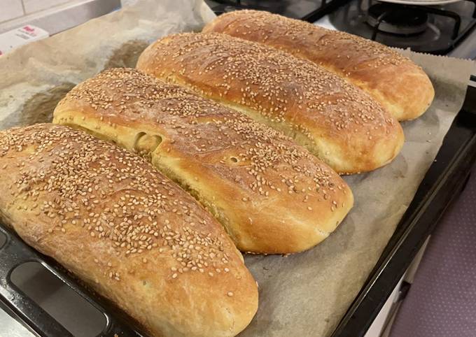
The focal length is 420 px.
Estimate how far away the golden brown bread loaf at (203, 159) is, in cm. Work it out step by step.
Opposite edges: (92, 77), (326, 238)
Actual size ≈ 21.9 cm
Size in the image = sqrt((326 - 92)^2 + (238 - 77)^2) = 284 px
Distance = focal length * actual size / size in the image = 420 * 21.9 / 284 = 32.4 cm
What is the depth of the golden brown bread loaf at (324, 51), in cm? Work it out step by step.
Opposite edges: (228, 12), (430, 105)
Actual size ≈ 23.5 cm
Size in the image = sqrt((430 - 228)^2 + (105 - 12)^2) = 222 px
Distance = focal length * actual size / size in the image = 420 * 23.5 / 222 = 44.5 cm
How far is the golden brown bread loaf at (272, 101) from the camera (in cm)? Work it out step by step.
Opposite edges: (163, 37), (395, 158)
Actual size ≈ 24.3 cm
Size in the image = sqrt((395 - 163)^2 + (158 - 37)^2) = 262 px
Distance = focal length * actual size / size in the image = 420 * 24.3 / 262 = 39.0 cm
